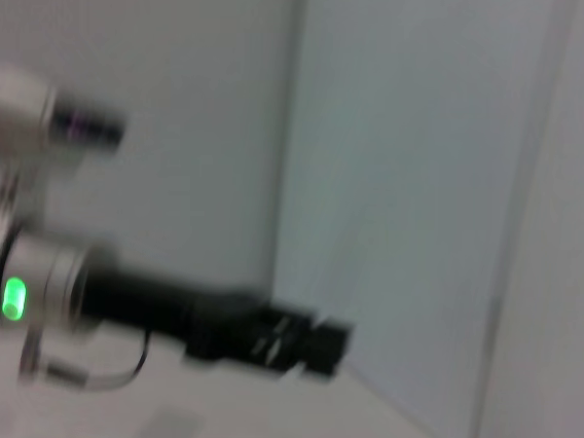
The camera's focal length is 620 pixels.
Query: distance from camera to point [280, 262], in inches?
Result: roughly 30.0 in
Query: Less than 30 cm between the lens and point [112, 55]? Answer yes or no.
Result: no
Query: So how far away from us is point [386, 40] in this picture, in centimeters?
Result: roughly 58.7 cm
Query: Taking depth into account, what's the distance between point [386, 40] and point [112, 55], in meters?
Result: roughly 0.284 m
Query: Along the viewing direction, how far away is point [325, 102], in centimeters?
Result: roughly 68.2 cm
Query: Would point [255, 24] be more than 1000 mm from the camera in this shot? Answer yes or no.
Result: no
